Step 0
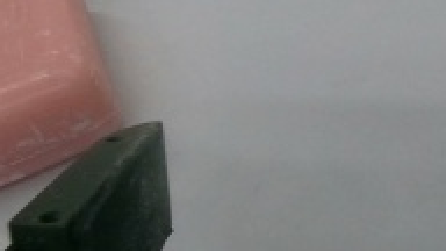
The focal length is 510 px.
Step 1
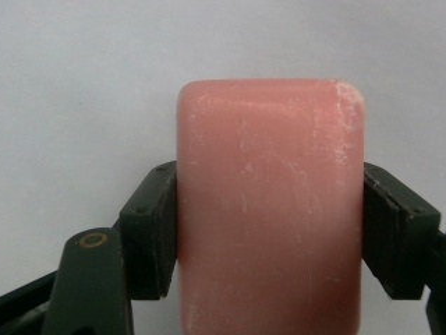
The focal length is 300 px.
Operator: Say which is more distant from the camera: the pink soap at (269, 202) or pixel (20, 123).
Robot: pixel (20, 123)
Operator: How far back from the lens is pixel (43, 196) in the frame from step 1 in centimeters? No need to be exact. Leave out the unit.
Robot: 13
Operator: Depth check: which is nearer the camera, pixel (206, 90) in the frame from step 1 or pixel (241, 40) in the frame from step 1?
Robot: pixel (206, 90) in the frame from step 1
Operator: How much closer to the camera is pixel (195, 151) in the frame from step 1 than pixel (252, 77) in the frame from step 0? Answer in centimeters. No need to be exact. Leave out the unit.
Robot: 8
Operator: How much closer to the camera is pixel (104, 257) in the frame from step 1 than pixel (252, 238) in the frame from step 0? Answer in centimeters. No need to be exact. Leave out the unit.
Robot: 6
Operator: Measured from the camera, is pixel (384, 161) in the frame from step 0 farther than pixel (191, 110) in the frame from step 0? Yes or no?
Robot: no
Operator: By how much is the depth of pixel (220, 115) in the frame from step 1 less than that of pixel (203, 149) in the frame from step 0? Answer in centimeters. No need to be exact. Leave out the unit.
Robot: 7
